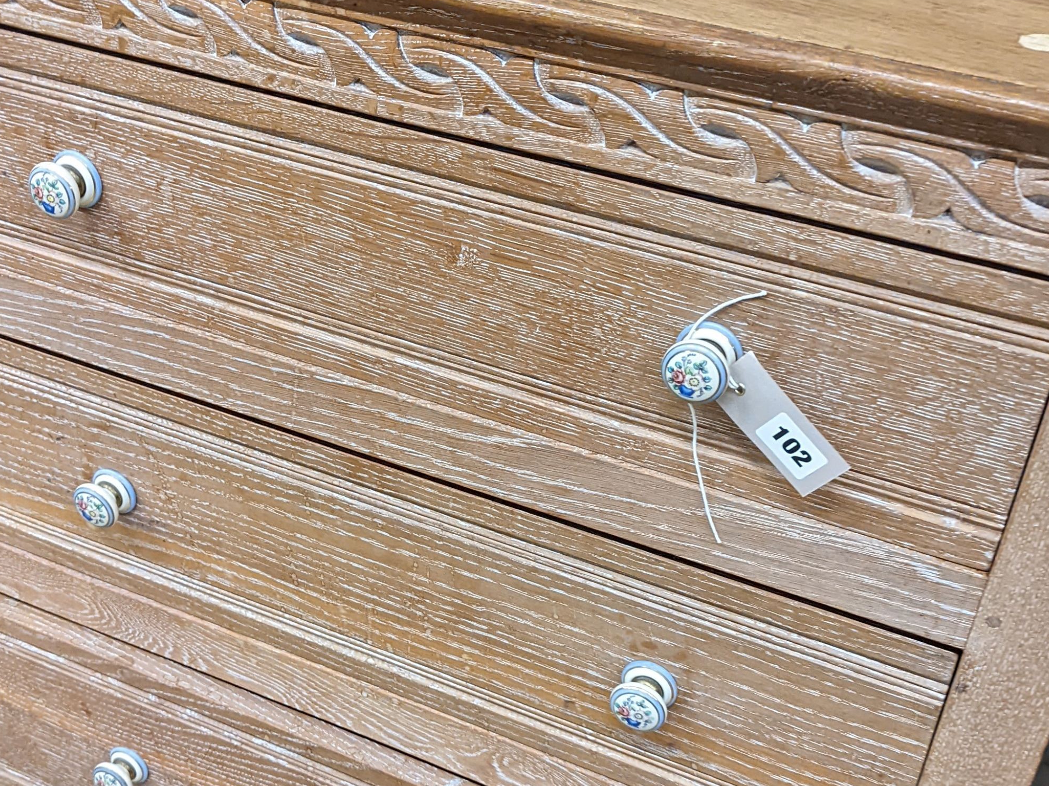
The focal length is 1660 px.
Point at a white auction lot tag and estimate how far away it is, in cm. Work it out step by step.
Pixel: (780, 428)
Edge pixels: (732, 369), (825, 482)
Span in pixels = √((825 - 732)² + (482 - 369)²) = 146 px
True span ≈ 7.1 cm
Distance from the camera = focal length · true span / span in pixels = 1660 · 7.1 / 146 = 80.7 cm
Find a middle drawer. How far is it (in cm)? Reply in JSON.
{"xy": [446, 621], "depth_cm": 100.2}
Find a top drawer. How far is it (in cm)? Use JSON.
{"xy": [473, 310], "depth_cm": 86.3}
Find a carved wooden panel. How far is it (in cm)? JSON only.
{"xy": [509, 95], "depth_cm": 78.8}
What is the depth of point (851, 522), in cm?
83.0
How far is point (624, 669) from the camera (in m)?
0.952
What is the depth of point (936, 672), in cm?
85.5
